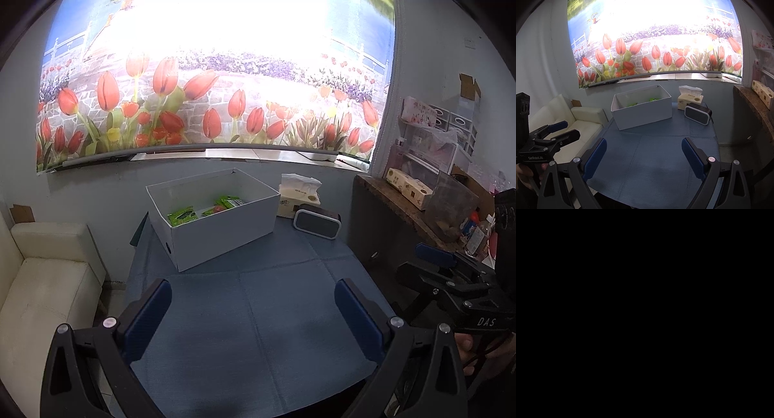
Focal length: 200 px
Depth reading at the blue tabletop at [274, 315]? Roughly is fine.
That's 14 in.
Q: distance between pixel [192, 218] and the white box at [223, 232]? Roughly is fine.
About 4 in, straight-line.
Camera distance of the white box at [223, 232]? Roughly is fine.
Roughly 17 in from the viewpoint.
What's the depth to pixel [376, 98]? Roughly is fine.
25 in or so.
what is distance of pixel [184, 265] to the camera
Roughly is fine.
About 16 in.
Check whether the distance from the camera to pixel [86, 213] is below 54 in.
yes
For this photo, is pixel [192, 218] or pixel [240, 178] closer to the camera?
Pixel [192, 218], I think.
